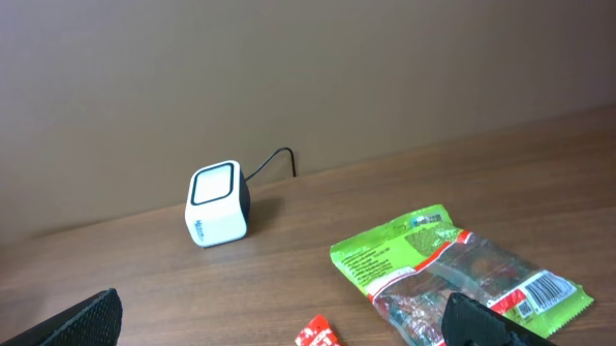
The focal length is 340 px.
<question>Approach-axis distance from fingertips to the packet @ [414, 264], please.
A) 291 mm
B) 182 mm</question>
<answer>B)</answer>
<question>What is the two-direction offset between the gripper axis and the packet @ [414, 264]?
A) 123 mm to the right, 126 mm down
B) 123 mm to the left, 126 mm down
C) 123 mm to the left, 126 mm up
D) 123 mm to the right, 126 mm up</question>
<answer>A)</answer>
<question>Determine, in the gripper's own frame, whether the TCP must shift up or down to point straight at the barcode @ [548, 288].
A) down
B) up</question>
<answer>A)</answer>
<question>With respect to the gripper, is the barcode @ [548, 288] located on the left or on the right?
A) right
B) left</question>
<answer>A)</answer>
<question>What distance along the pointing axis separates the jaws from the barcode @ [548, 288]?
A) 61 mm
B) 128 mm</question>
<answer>B)</answer>
